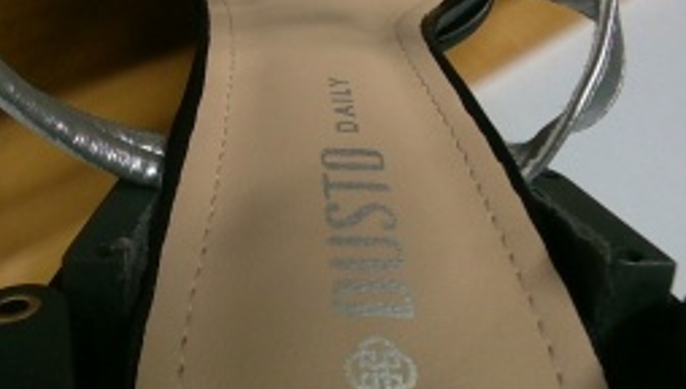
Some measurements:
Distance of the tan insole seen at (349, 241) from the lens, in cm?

7.7 centimetres from the camera.

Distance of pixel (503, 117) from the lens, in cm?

21.1 centimetres from the camera.

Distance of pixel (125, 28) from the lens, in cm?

21.4 centimetres from the camera.

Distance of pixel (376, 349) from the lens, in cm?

6.7 centimetres from the camera.

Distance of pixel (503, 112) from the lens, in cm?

21.3 centimetres from the camera.

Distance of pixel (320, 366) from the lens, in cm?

6.5 centimetres from the camera.

